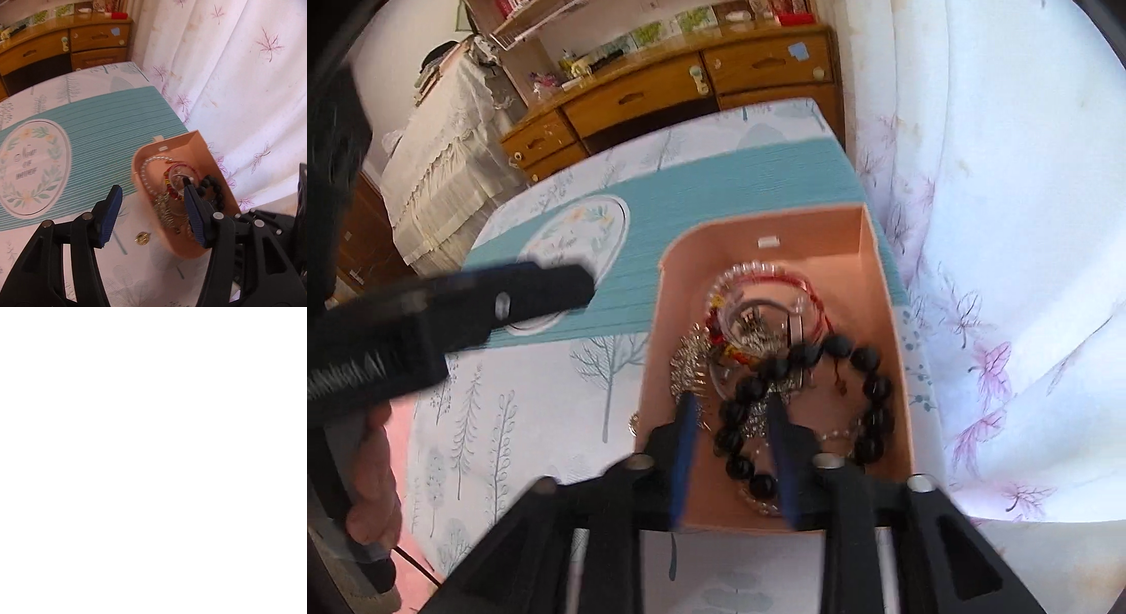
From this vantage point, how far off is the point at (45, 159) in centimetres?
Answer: Roughly 20.9 cm from the viewpoint.
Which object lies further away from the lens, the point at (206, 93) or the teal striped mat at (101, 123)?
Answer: It's the point at (206, 93).
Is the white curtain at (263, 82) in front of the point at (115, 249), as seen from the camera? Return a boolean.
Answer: false
